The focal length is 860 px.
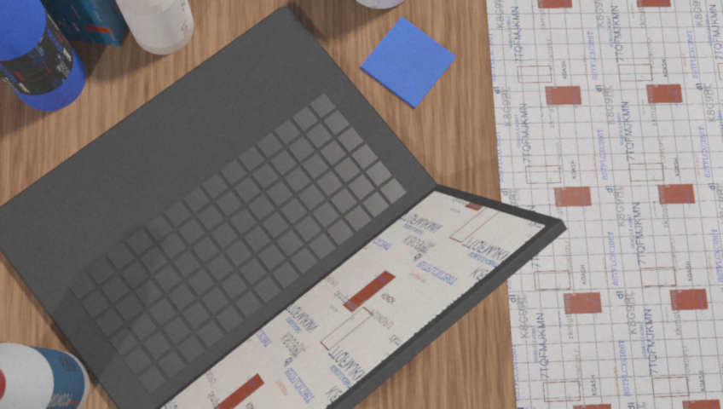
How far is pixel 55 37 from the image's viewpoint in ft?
2.13

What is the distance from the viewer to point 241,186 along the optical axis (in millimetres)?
713

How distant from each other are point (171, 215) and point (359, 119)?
6.94 inches

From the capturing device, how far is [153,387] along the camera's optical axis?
0.68 metres

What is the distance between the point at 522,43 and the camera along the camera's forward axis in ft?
5.12

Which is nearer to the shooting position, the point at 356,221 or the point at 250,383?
the point at 250,383

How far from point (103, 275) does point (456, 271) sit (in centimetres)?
29.7

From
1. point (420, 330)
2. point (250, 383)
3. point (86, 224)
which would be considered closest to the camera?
point (420, 330)

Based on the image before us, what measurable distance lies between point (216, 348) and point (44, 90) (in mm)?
248

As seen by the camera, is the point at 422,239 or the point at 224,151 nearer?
the point at 422,239

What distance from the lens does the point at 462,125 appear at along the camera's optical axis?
75.0 centimetres

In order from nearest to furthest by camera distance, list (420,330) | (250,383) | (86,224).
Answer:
1. (420,330)
2. (250,383)
3. (86,224)

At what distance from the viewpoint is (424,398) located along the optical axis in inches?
27.49

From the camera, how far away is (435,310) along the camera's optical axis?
0.54 meters

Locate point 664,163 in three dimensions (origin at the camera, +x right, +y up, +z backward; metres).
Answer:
(0.540, 0.074, -1.527)

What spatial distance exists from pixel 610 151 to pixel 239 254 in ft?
3.27

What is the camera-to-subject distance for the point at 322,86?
0.74 meters

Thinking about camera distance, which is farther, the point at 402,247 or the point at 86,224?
the point at 86,224

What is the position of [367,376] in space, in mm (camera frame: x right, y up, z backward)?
(3, -104, -521)

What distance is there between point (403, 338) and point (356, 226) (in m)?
0.19

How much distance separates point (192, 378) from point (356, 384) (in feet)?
0.68

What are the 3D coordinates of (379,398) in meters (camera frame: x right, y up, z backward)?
(0.015, -0.157, -0.696)

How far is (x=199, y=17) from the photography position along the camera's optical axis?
2.480 feet
